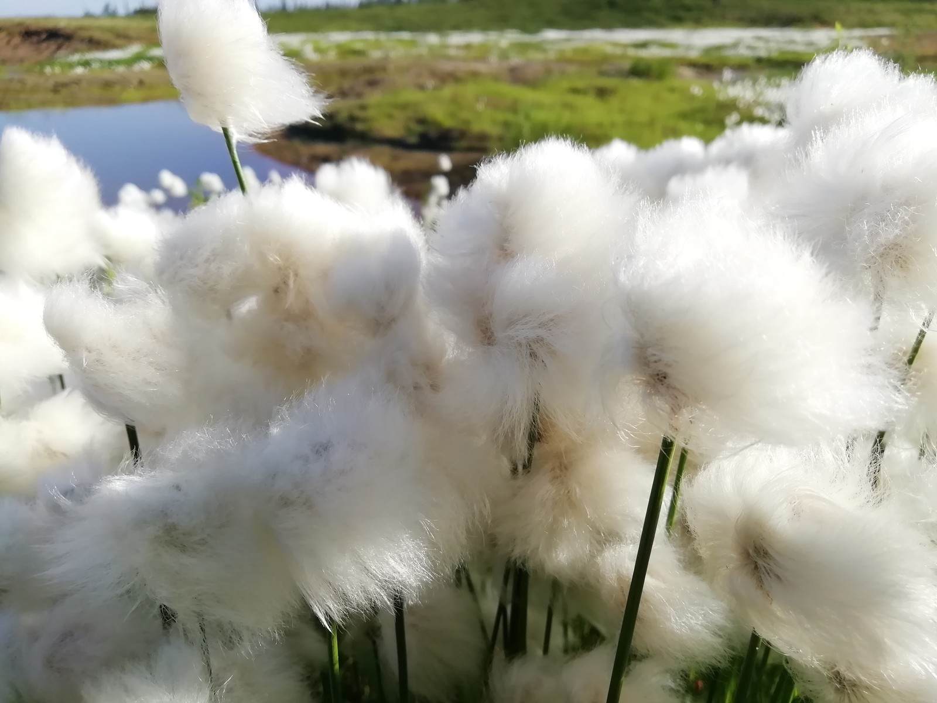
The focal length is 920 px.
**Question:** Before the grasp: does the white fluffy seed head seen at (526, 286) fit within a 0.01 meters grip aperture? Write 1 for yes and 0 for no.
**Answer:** 0

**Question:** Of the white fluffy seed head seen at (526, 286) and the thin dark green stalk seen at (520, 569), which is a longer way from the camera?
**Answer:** The thin dark green stalk.

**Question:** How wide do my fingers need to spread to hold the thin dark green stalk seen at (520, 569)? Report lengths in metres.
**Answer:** 0.002 meters.

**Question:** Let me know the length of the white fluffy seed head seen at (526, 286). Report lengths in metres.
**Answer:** 0.049 meters.

